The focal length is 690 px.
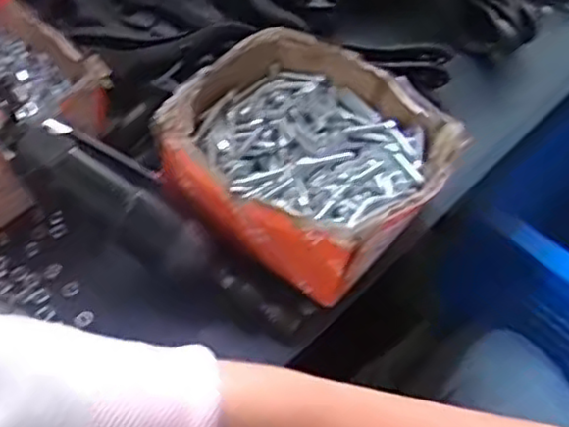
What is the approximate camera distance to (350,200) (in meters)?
0.46

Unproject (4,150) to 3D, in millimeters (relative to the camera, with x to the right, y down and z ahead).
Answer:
(-178, -40, 425)

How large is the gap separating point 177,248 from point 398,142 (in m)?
0.17

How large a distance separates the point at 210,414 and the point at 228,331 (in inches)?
8.65

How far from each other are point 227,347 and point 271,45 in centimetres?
21.4

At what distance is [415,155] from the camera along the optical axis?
1.562 feet

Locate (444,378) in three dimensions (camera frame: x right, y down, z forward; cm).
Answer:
(13.8, 14.7, 63.1)

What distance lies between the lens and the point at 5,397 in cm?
19.0

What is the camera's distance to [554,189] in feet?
4.19

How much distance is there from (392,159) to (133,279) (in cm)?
18.8

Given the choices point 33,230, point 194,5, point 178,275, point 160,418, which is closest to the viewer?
point 160,418

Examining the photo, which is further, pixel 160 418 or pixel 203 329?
pixel 203 329

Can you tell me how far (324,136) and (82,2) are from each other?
0.841ft

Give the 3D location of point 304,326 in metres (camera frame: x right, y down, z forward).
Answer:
(0.011, 0.073, 0.447)

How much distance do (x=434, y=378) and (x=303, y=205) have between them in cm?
27.2

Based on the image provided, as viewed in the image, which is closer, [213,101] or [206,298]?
[206,298]

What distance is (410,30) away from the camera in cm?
67.4

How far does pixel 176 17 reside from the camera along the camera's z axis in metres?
0.59

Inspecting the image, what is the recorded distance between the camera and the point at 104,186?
42.1 cm

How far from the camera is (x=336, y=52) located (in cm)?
50.6

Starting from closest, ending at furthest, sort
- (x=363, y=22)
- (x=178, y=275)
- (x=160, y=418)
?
(x=160, y=418) < (x=178, y=275) < (x=363, y=22)

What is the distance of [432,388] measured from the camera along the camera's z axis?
2.089 feet

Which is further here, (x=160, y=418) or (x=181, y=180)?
(x=181, y=180)
